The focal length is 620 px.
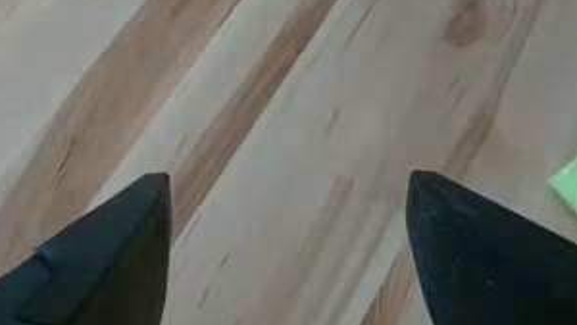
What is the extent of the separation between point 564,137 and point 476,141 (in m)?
0.044

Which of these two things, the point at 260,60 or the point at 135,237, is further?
the point at 260,60

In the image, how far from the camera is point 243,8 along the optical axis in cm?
32.9

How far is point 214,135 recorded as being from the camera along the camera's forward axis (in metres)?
0.306

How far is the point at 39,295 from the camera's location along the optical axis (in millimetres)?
64

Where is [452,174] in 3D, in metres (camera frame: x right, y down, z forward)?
(0.078, 0.005, 0.307)

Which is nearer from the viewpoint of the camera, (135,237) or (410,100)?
(135,237)

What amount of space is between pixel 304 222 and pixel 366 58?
92 millimetres

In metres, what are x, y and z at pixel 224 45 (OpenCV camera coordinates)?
(-0.034, -0.062, 0.322)

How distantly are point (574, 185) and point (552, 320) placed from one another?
23.8 centimetres

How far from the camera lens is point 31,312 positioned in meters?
0.061

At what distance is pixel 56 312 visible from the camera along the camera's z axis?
0.200 ft

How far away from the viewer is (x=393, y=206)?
300 millimetres

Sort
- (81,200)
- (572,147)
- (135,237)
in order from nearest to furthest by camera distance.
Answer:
(135,237)
(81,200)
(572,147)

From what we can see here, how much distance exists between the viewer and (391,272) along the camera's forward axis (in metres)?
0.291

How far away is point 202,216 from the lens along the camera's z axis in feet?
0.964

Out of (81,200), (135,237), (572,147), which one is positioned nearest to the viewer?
(135,237)

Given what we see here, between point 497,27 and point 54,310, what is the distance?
31.6cm

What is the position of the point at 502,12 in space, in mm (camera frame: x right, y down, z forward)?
(115, -81, 337)

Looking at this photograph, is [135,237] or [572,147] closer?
[135,237]

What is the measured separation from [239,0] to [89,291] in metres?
0.284

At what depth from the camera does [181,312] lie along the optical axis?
280 millimetres

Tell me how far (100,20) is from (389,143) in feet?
0.538
